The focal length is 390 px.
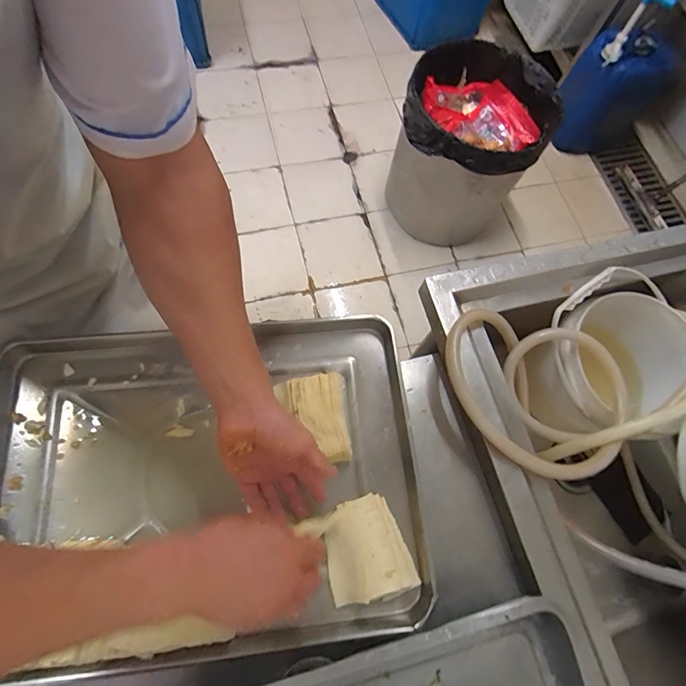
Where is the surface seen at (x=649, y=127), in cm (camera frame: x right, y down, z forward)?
(139.9, -98.5, 176.5)

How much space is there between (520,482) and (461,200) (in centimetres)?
99.5

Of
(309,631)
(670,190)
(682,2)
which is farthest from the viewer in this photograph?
(670,190)

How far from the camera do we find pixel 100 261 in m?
0.590

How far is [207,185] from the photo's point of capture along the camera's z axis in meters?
0.365

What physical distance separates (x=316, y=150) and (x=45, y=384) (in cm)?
144.7

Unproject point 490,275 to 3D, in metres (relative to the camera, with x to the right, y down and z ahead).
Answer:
(0.247, -0.114, 0.646)

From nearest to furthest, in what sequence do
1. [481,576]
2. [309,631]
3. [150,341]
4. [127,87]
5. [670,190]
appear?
[127,87] < [309,631] < [481,576] < [150,341] < [670,190]

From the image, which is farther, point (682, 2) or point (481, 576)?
point (682, 2)

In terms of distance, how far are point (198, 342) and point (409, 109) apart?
1106mm

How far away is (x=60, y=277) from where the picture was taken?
54.9cm

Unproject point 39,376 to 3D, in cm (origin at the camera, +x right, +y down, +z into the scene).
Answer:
(-44.0, 4.8, 56.0)

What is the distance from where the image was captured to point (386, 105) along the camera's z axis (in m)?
1.744

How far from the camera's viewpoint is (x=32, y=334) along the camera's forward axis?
0.577m

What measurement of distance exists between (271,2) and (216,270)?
211.9cm

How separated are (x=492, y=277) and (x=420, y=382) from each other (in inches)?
8.40

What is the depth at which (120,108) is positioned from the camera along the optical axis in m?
0.277

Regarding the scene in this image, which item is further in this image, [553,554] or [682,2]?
[682,2]

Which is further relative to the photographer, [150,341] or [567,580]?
[150,341]

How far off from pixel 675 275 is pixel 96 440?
3.418 ft

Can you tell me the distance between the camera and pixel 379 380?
60.0cm

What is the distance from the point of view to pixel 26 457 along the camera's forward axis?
52.9cm

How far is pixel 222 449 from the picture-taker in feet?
1.401
